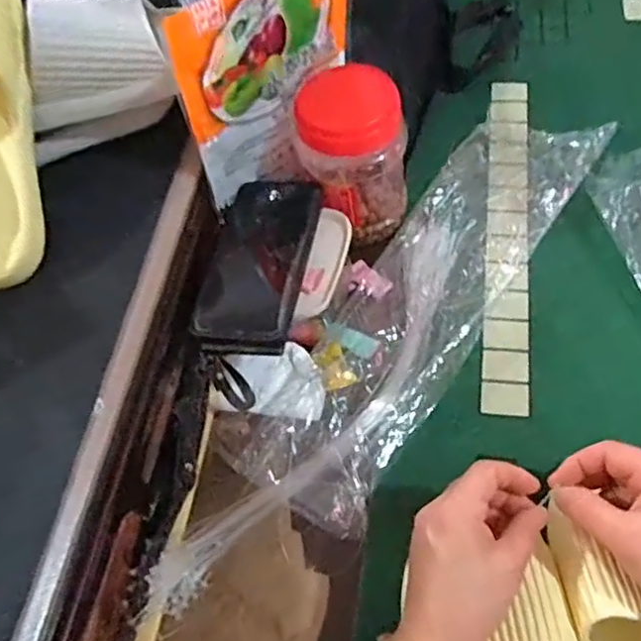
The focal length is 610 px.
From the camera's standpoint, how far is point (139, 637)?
427 millimetres

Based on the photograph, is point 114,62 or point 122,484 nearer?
point 122,484

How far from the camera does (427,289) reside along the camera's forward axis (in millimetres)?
550

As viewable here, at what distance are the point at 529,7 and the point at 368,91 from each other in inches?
14.07

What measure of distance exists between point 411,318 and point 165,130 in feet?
0.867

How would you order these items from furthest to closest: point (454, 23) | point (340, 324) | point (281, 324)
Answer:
1. point (454, 23)
2. point (340, 324)
3. point (281, 324)

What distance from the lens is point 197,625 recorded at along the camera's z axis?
1.449ft

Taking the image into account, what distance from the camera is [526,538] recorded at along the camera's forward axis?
0.351 m

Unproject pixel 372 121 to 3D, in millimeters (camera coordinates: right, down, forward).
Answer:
(44, -162, 519)

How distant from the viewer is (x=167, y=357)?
1.608ft

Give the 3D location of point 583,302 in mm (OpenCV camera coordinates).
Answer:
(232, -15, 527)

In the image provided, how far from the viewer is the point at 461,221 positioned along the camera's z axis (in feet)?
1.873

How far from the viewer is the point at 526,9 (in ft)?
2.441

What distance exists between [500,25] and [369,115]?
1.024ft

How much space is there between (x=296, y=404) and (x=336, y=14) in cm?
32.5

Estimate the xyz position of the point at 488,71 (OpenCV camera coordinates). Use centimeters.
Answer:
(19.0, -27.6, 70.1)

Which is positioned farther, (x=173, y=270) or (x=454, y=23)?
(x=454, y=23)

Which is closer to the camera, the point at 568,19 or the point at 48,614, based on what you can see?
the point at 48,614

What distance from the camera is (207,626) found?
44.1 cm

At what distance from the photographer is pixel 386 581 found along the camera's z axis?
43.2 cm

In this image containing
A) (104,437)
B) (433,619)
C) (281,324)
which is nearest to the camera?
(433,619)

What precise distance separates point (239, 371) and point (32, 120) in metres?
0.243

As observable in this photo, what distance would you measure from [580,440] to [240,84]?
38.5cm
